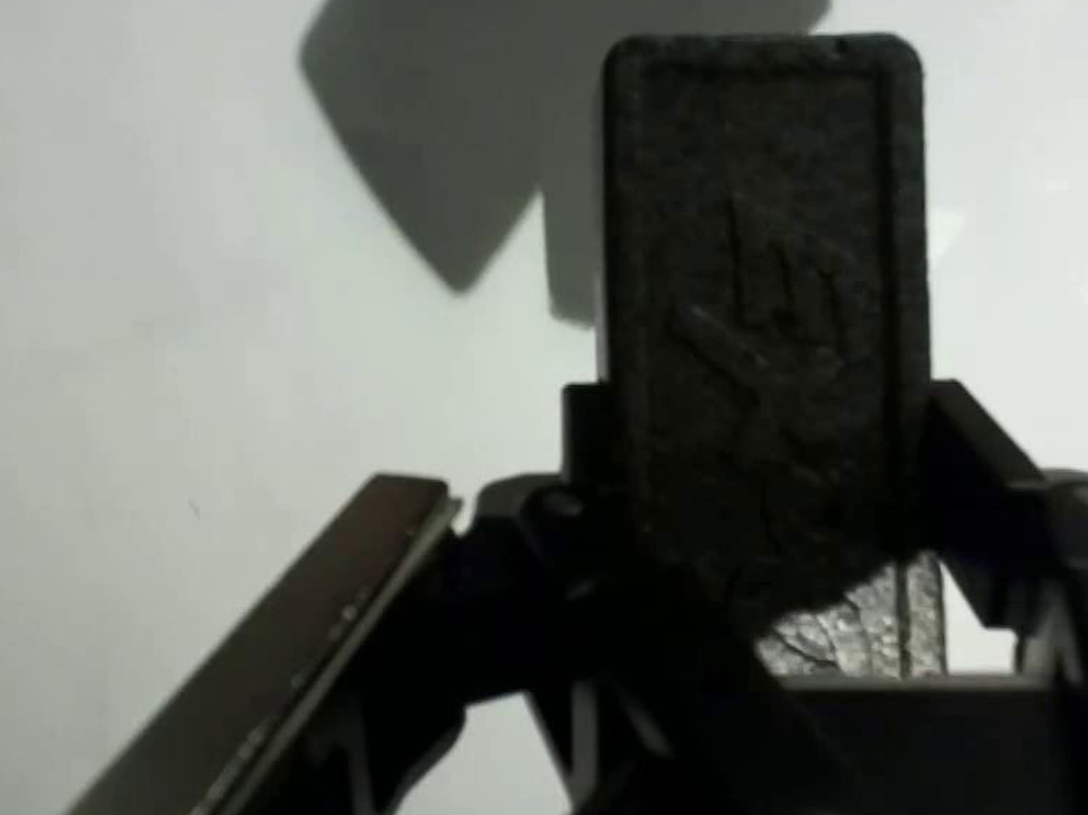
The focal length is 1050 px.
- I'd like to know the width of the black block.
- About 4.9 centimeters
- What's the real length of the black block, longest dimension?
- About 9.2 centimeters
